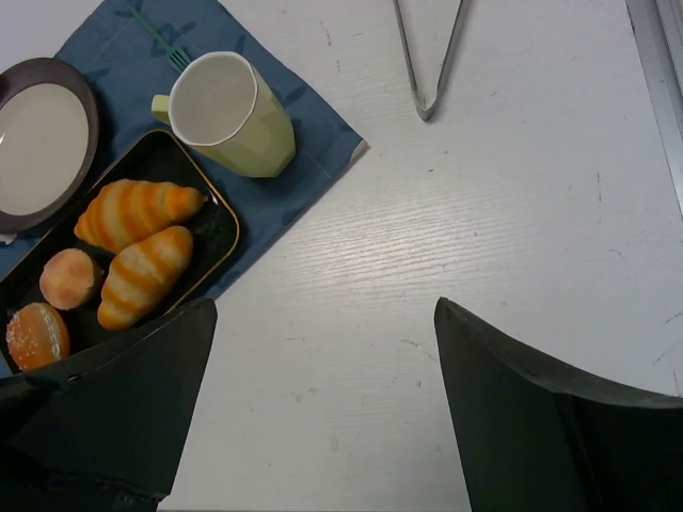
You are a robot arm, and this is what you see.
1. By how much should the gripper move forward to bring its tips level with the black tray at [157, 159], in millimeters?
308 millimeters
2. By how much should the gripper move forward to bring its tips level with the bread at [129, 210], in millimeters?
224 millimeters
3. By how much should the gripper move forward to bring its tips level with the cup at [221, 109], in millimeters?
255 millimeters
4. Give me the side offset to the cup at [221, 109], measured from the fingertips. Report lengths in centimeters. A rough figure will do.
Left: 10 centimeters
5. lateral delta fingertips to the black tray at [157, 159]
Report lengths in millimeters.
Left: 207 millimeters
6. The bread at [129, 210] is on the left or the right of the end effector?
Left
